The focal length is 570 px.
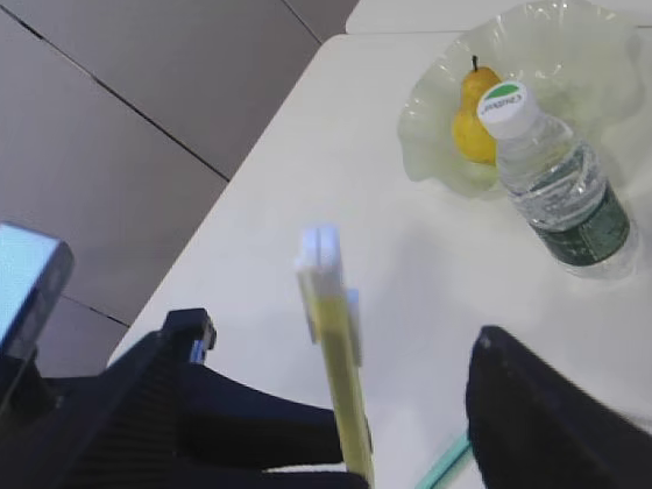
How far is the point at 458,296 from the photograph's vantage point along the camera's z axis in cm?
50.9

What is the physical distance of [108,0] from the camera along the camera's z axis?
1.081 metres

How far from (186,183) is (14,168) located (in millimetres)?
354

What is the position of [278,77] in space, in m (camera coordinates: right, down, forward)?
(-0.116, -0.411, 1.393)

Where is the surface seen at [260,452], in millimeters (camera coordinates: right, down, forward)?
(-24, 75, 211)

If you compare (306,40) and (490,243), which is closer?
(490,243)

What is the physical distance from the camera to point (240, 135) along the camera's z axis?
1.366 metres

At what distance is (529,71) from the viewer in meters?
0.579

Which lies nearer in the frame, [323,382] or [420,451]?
[420,451]

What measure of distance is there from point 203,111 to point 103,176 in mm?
265

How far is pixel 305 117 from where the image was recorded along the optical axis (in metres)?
0.830

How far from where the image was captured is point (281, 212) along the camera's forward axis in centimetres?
74.7

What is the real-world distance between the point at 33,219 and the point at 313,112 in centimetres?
64.7

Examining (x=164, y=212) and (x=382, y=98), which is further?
(x=164, y=212)

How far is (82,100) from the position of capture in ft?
3.616

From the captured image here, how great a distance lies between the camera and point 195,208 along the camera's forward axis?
52.81 inches

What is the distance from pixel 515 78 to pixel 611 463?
1.890ft

